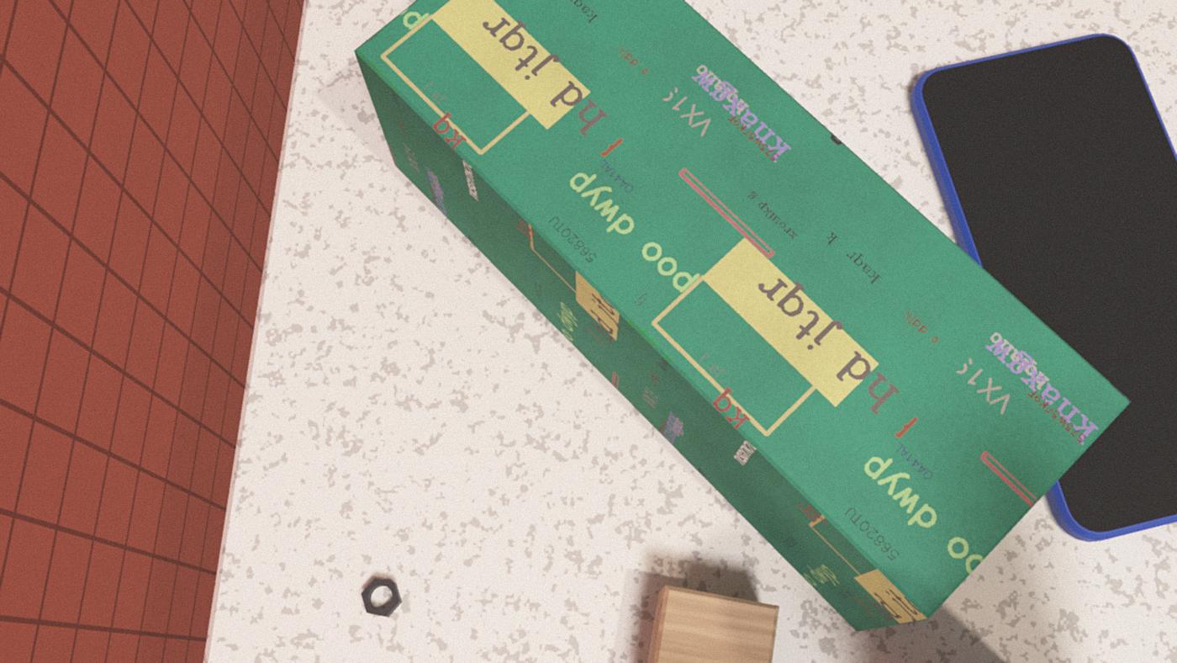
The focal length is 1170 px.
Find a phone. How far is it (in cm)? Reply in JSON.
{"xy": [1075, 242], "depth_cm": 35.3}
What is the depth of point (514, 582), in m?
0.331
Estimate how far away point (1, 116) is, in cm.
45.1
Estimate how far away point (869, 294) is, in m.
0.281
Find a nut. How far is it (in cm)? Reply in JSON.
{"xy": [370, 591], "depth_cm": 32.6}
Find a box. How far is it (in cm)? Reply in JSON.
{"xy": [742, 284], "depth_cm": 28.1}
